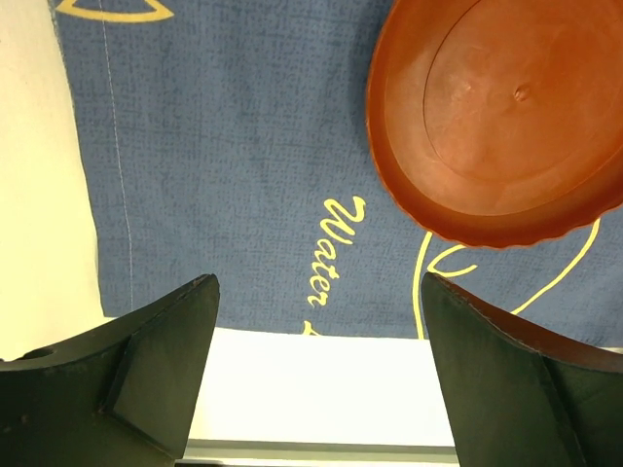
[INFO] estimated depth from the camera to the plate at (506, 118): 21 cm
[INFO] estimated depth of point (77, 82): 18 cm
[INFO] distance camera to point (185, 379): 11 cm
